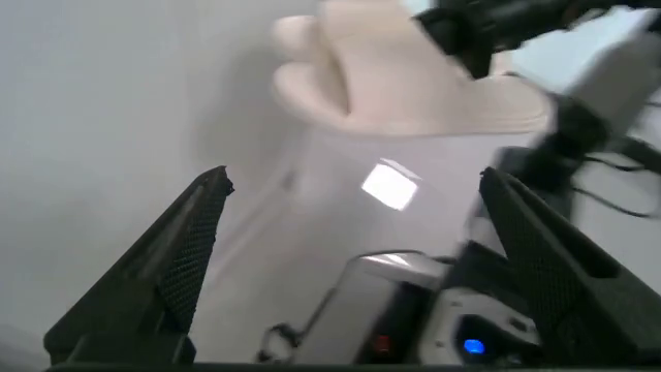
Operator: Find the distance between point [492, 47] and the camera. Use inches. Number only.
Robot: 11.7
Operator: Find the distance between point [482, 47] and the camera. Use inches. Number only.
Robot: 11.8
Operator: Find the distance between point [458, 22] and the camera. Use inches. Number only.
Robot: 11.9
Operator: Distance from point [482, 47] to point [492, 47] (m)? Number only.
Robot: 0.008
